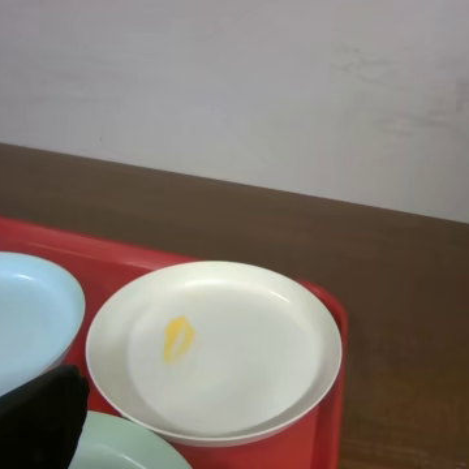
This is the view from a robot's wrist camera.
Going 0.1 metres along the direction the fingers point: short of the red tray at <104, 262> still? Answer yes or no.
yes

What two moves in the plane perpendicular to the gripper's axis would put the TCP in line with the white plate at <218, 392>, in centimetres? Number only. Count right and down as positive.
(-4.8, 15.4)

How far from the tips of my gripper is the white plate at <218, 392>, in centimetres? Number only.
22.1

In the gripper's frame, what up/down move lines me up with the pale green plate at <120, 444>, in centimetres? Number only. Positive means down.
14.2

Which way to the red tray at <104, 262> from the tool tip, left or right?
left

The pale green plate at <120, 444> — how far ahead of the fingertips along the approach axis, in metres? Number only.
0.098

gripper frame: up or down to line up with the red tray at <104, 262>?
down

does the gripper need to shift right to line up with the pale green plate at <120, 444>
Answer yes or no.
no

